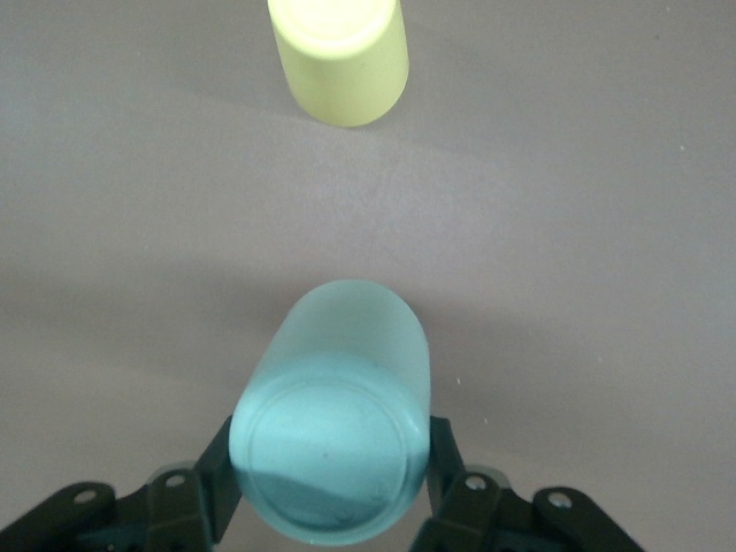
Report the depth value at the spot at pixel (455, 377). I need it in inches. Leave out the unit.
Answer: 11.1
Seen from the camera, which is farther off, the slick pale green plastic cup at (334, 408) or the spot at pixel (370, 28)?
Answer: spot at pixel (370, 28)
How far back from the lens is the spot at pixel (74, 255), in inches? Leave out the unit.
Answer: 11.1
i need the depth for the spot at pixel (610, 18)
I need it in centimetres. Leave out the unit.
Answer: 26.4
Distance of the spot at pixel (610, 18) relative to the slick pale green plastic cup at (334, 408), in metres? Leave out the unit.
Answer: 0.285
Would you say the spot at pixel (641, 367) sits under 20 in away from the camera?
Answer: yes
